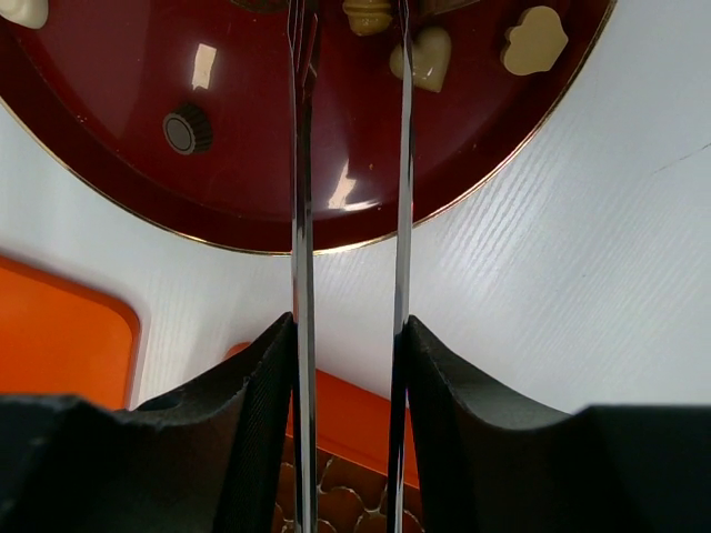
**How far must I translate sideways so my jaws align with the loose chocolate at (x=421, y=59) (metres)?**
0.03 metres right.

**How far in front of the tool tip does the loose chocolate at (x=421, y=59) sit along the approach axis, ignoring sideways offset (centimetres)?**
Approx. 11 centimetres.

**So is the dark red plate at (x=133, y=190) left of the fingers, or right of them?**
Left.

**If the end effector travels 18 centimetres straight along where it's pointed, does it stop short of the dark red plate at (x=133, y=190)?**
No.

